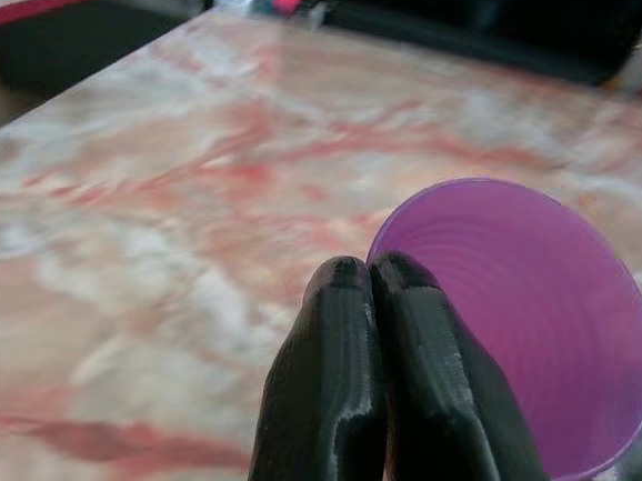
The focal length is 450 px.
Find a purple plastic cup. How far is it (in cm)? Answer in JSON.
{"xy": [541, 290], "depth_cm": 14.9}
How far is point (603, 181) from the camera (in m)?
0.477
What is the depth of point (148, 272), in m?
0.263
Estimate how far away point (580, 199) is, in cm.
43.2
